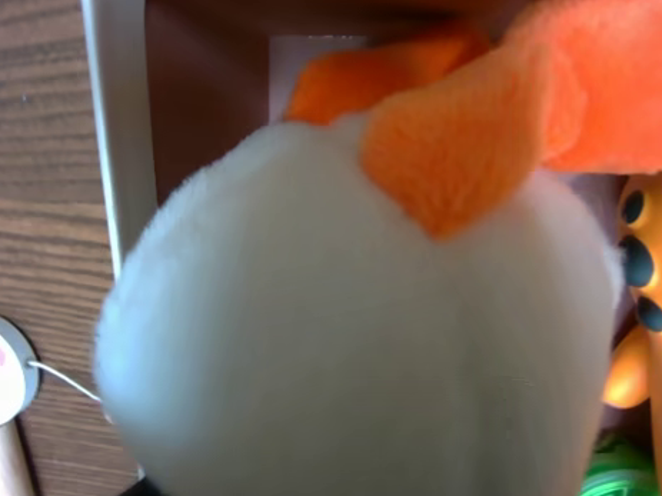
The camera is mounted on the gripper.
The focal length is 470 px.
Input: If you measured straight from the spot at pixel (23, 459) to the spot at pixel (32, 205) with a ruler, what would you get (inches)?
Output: 4.7 inches
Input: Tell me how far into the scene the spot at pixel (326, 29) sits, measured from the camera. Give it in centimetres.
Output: Close to 13.7 centimetres.
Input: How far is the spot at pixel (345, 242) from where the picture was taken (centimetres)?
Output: I'd estimate 6.2 centimetres.
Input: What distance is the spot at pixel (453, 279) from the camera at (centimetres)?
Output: Approximately 6.1 centimetres.
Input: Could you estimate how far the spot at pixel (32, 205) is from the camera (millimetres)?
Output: Its depth is about 179 millimetres.
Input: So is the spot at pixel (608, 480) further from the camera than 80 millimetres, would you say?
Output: Yes.
